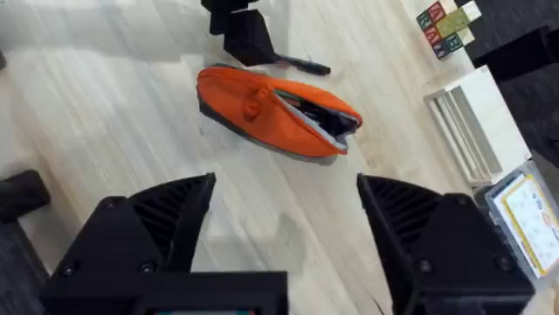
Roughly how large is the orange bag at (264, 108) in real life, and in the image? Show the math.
Physical size ≈ 21.7 cm
Edges: (198, 89), (350, 133)
Apparent size = sqrt((350 - 198)^2 + (133 - 89)^2) = 158 px
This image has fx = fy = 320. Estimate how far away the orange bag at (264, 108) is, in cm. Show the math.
Distance = focal length * physical size / apparent size = 320 * 21.7 / 158 = 43.9 cm
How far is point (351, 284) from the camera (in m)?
0.490
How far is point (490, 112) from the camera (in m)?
0.552
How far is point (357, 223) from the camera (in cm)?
50.7
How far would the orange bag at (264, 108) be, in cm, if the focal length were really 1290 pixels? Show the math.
Distance = focal length * physical size / apparent size = 1290 * 21.7 / 158 = 177.2 cm
